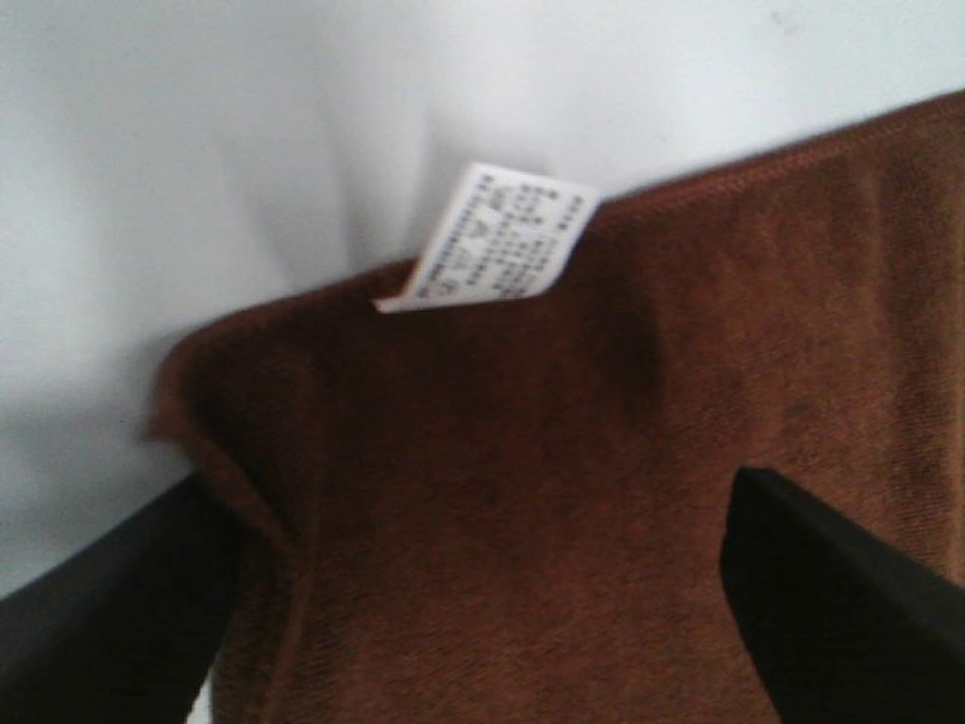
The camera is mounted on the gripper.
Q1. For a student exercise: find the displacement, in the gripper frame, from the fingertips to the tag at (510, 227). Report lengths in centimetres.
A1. 0 right, 5 up, 1 forward

